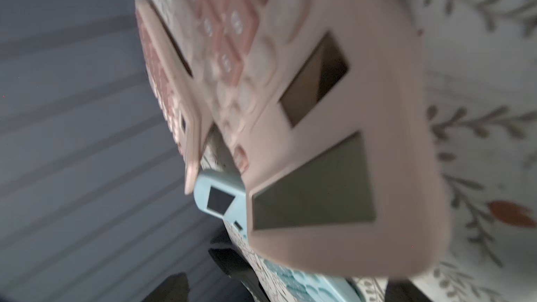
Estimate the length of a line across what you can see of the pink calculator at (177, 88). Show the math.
Actual size ≈ 12.9 cm
Edges: (150, 5), (200, 160)
Size in the image = √((200 - 150)² + (160 - 5)²) = 163 px
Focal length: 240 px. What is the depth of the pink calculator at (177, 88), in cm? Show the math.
Depth = focal length × actual size / size in the image = 240 × 12.9 / 163 = 19.0 cm
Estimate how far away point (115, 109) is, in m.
0.27
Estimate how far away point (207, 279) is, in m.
0.57
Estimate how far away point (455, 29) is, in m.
0.06
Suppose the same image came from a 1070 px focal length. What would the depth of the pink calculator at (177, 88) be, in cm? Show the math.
Depth = focal length × actual size / size in the image = 1070 × 12.9 / 163 = 84.7 cm
